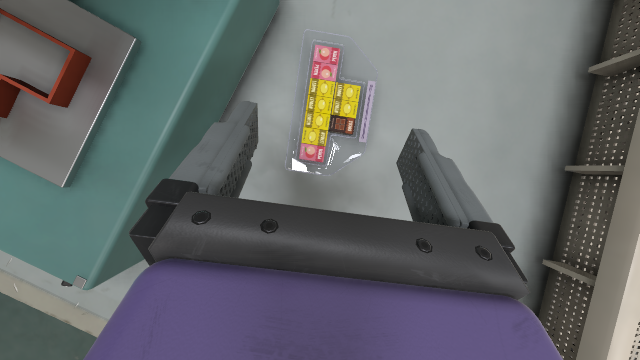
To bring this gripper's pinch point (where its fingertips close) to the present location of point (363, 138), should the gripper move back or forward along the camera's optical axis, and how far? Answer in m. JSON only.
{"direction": "forward", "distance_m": 0.089}

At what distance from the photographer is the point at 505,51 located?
0.251 meters

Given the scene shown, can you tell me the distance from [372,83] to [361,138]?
5.6 centimetres

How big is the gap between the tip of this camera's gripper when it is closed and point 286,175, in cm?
11.4

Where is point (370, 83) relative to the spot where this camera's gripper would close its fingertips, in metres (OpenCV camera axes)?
(0.043, -0.069, 0.085)

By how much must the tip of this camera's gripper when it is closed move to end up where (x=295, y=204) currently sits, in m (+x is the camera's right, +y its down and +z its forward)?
(-0.035, 0.056, 0.104)

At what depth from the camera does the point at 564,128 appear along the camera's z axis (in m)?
0.259

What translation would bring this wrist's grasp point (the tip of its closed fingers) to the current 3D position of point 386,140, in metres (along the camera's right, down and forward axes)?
(0.064, -0.014, 0.103)

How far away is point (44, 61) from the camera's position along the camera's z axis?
0.529 ft

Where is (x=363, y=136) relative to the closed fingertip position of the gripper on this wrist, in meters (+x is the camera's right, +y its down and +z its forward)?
(0.037, -0.016, 0.089)

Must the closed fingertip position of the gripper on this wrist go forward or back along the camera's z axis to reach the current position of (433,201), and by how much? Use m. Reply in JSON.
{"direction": "back", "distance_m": 0.042}

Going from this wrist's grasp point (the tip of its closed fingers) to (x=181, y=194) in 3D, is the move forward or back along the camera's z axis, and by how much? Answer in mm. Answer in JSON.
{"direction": "back", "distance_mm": 75}

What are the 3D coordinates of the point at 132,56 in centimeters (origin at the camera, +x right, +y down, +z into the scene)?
(-13.4, -8.8, 16.6)

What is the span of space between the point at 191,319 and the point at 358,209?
0.735 feet

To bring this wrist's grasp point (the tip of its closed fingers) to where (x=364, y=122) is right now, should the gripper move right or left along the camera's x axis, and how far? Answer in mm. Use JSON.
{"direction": "right", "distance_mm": 38}

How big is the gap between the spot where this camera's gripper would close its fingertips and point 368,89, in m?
0.114

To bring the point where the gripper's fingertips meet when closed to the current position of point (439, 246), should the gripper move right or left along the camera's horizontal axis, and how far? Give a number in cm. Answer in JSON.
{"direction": "right", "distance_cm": 2.6}

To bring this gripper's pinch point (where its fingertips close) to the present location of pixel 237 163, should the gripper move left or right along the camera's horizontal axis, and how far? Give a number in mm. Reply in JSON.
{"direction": "left", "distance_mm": 48}

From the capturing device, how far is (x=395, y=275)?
5.7cm

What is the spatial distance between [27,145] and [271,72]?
0.645ft
